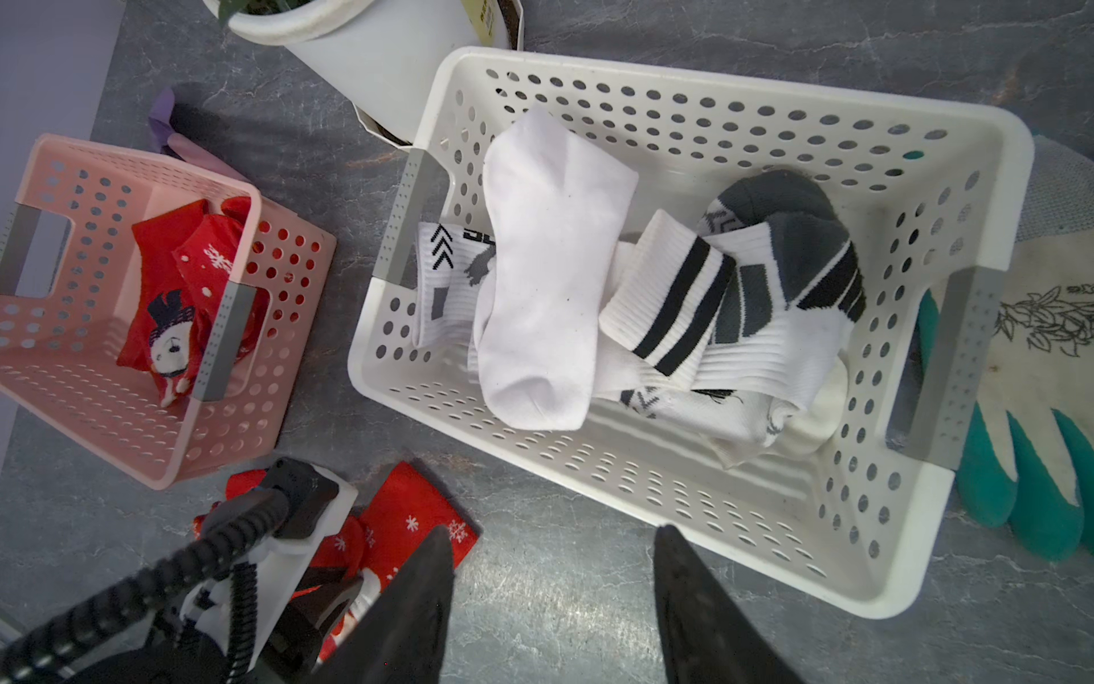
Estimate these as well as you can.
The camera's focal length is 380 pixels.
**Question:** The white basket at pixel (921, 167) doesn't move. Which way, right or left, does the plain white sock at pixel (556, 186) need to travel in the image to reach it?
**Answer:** Right.

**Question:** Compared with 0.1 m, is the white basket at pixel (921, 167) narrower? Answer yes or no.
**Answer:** No.

